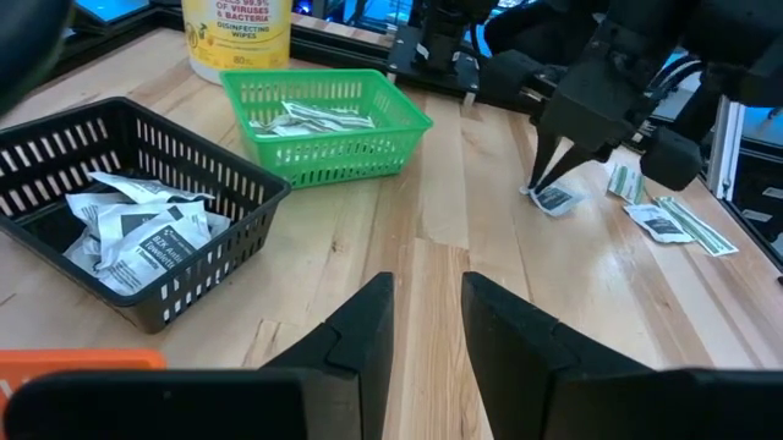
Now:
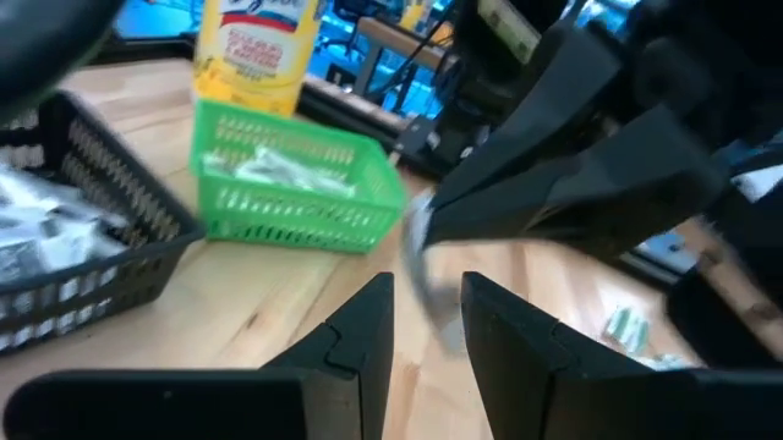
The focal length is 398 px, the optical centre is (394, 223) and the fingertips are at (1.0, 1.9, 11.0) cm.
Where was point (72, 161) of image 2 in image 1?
[146, 157]
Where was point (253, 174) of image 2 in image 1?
[292, 128]
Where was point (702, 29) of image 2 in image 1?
out of view
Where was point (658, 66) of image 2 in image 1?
out of view
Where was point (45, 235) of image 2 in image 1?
[174, 218]
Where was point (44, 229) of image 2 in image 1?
[171, 214]
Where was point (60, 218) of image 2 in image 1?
[176, 202]
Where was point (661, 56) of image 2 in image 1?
out of view
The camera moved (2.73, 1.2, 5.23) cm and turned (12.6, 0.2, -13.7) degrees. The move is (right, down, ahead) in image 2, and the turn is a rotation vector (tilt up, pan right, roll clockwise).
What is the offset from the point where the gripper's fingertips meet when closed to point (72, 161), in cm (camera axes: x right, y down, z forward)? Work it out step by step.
Match in image 1: (146, 157)
Lens distortion: small
Corrected for the turn = (146, 157) rotated by (-12.6, -0.2, 13.7) degrees = (163, 189)
Parallax in x = 163 - 72 = 91 px
Pixels from centre = 163 - 394 = -231 px
Depth = (focal length * move right - pixels from centre * move ahead) / parallax = (398 * 2.73 - (-231) * 5.23) / 91 = (1086.54 - (-1208.13)) / 91 = 2294.67 / 91 = 25.2 cm
Right of the camera ~ -20.6 cm
Down from the camera ~ -4.0 cm
Offset = (right, down, depth) - fingertips = (-20.6, -4.0, 25.2) - (1.0, 1.9, 11.0) = (-21.6, -5.9, 14.2) cm
Would closing now pinch that exact spot? no
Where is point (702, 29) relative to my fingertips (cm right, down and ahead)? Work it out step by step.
Match in image 1: out of view, so can't triangulate
Depth ~ 11.4 cm
Right of the camera ~ 9.0 cm
Down from the camera ~ -5.6 cm
Offset = (right, down, depth) - fingertips = (9.0, -5.6, 11.4) - (1.0, 1.9, 11.0) = (8.0, -7.5, 0.4) cm
Would closing now pinch that exact spot? no
